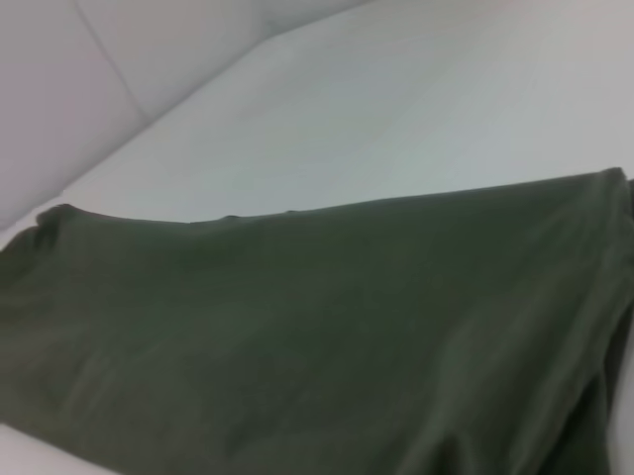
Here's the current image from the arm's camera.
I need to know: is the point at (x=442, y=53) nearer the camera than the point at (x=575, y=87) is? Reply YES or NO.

NO

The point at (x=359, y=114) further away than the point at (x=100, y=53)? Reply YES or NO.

NO

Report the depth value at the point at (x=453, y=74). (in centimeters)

58.6 centimetres

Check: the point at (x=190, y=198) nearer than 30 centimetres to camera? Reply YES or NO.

NO

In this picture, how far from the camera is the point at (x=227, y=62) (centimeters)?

118.6 centimetres

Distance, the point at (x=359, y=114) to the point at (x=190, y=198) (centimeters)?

19.1 centimetres

